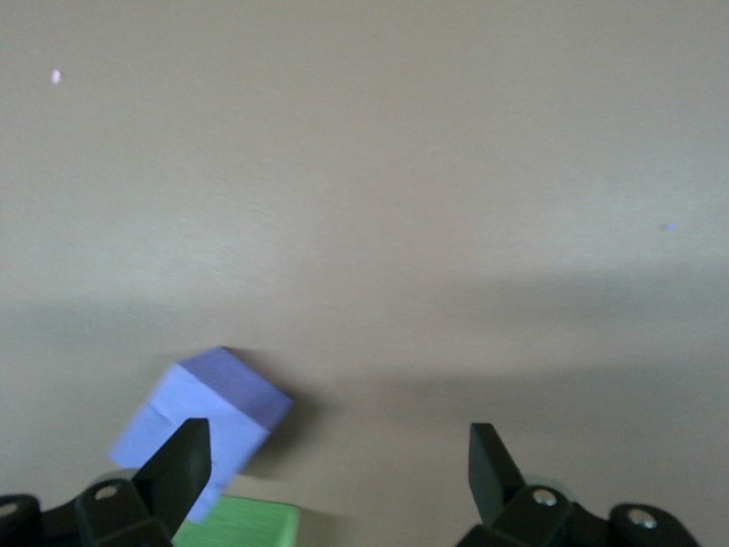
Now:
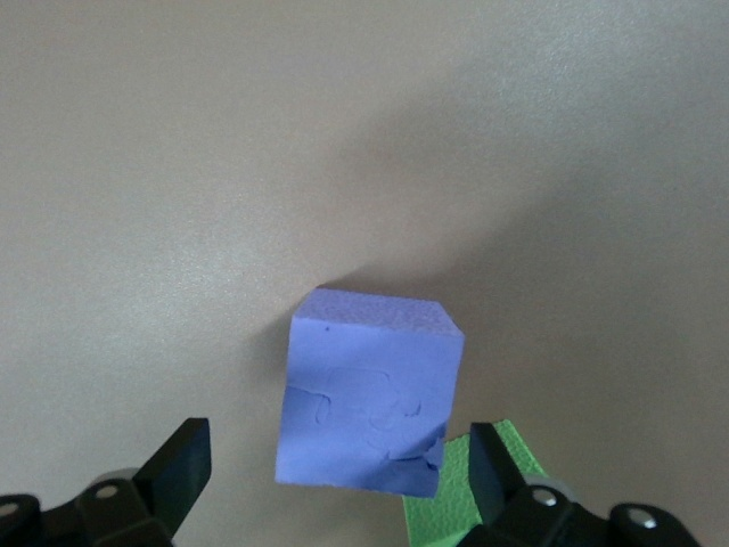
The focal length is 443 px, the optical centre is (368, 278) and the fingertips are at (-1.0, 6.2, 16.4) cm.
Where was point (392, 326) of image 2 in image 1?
[231, 401]
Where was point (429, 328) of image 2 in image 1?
[254, 416]
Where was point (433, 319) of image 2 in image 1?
[268, 411]
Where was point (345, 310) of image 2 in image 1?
[217, 374]
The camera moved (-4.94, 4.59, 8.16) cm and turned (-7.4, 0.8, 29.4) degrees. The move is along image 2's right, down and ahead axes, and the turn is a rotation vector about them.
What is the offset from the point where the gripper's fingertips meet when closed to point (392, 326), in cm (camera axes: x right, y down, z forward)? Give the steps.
Match in image 1: (231, 401)
Lens distortion: small
With the camera's turn undone = (231, 401) rotated by (7.4, -0.8, -29.4) degrees = (291, 395)
Parallax in x = 291 - 392 = -101 px
Pixels from centre = 291 - 368 = -77 px
Depth = (focal length * move right - pixels from centre * move ahead) / parallax = (443 * (-4.94) - (-77) * 8.16) / (-101) = (-2188.42 - (-628.32)) / (-101) = -1560.1 / (-101) = 15.4 cm
Right of the camera = (x - centre x) * depth / focal length = (392 - 368) * 15.4 / 443 = 0.8 cm
Down from the camera = (y - centre y) * depth / focal length = (326 - 278) * 15.4 / 443 = 1.7 cm
Offset = (right, down, depth) - fingertips = (0.8, 1.7, 15.4) - (-1.0, 6.2, 16.4) = (1.8, -4.5, -1.0) cm
Between the fingers? no
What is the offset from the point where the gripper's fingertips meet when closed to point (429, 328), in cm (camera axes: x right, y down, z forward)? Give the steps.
Match in image 1: (254, 416)
Lens distortion: small
With the camera's turn undone = (254, 416) rotated by (7.4, -0.8, -29.4) degrees = (318, 396)
Parallax in x = 318 - 429 = -111 px
Pixels from centre = 318 - 368 = -50 px
Depth = (focal length * move right - pixels from centre * move ahead) / parallax = (443 * (-4.94) - (-50) * 8.16) / (-111) = (-2188.42 - (-408)) / (-111) = -1780.42 / (-111) = 16.0 cm
Right of the camera = (x - centre x) * depth / focal length = (429 - 368) * 16.0 / 443 = 2.2 cm
Down from the camera = (y - centre y) * depth / focal length = (328 - 278) * 16.0 / 443 = 1.8 cm
Offset = (right, down, depth) - fingertips = (2.2, 1.8, 16.0) - (-1.0, 6.2, 16.4) = (3.2, -4.4, -0.4) cm
Between the fingers? no
